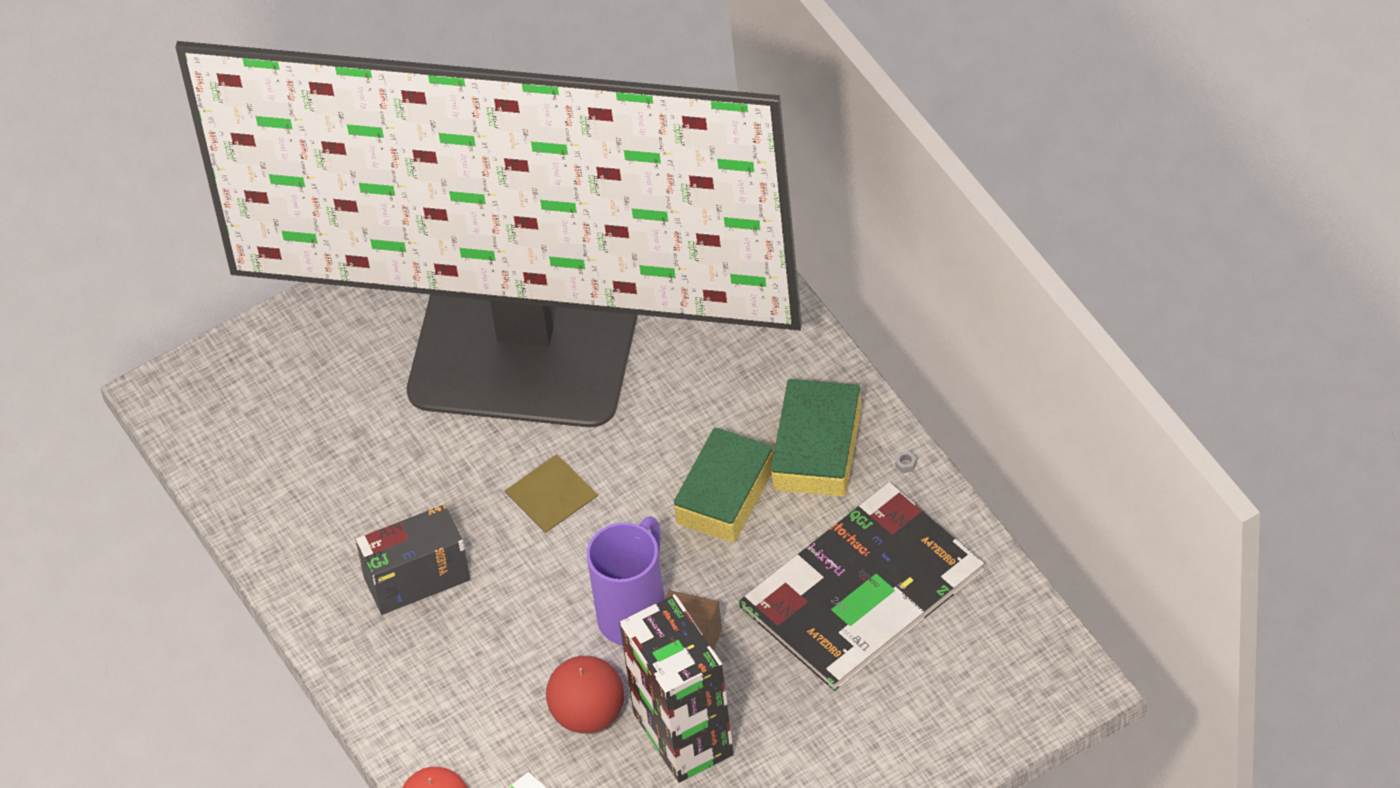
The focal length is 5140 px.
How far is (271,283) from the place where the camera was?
649.6 centimetres

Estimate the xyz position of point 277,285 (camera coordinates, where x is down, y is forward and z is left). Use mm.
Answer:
(-137, 6493, 534)

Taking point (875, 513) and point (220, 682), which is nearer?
point (875, 513)

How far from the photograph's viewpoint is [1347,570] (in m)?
6.124

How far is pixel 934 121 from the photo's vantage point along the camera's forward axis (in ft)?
21.559

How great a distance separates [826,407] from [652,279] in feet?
0.725

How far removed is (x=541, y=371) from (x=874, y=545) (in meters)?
0.412

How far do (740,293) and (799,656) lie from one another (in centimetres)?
37.4

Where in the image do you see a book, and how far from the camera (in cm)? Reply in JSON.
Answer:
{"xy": [861, 586], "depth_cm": 509.6}

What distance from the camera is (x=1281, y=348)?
20.741 ft

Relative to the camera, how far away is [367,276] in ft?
17.191

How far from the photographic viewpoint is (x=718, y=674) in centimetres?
488.4

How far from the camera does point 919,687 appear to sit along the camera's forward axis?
198.32 inches

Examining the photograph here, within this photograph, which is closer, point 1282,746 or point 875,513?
point 875,513

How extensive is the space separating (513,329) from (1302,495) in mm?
1302

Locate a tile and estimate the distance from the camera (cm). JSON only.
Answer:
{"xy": [551, 493], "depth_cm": 520.2}

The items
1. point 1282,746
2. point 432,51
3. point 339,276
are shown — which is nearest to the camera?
point 339,276

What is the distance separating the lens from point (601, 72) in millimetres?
6659

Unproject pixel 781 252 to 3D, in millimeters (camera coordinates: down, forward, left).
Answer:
(-140, 5083, -81)
